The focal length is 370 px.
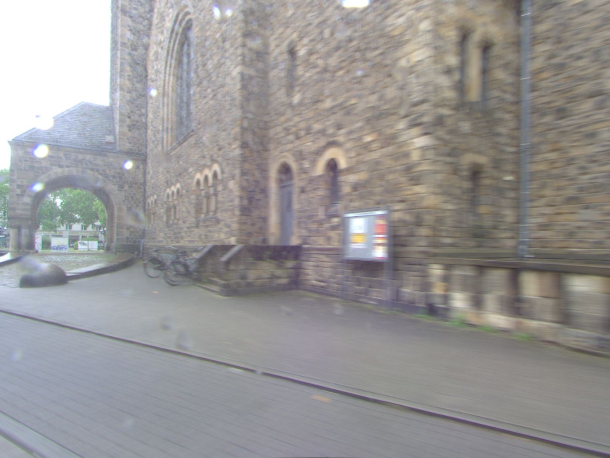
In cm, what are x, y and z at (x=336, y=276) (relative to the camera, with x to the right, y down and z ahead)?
(76, 110, 902)

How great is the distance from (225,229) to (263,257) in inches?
139

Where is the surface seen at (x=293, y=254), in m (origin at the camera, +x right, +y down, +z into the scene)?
(-0.31, 0.69, 10.37)

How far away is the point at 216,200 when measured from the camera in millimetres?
14294

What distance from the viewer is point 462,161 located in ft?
24.5

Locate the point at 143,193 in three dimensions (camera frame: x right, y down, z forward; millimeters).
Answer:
(-10801, -2286, 25456)

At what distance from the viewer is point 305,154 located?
1064cm

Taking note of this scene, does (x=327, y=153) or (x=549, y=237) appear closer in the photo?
(x=549, y=237)

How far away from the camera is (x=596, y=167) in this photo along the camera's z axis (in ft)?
24.0

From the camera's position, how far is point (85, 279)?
1355 centimetres

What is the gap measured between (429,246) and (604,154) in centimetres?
400

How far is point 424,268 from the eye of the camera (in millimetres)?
6818

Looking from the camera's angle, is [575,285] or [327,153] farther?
[327,153]

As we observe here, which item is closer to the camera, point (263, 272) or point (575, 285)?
point (575, 285)

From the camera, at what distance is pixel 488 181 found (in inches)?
314

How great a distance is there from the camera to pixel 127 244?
2477 centimetres

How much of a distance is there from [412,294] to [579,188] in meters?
4.14

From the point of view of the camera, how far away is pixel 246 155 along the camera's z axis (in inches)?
476

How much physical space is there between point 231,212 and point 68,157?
16625 mm

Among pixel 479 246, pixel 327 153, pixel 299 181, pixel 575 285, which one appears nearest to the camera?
pixel 575 285

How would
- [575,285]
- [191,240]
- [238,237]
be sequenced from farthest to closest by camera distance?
[191,240] > [238,237] > [575,285]

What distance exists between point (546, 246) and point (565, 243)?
39cm

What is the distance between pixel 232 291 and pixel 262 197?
396 cm
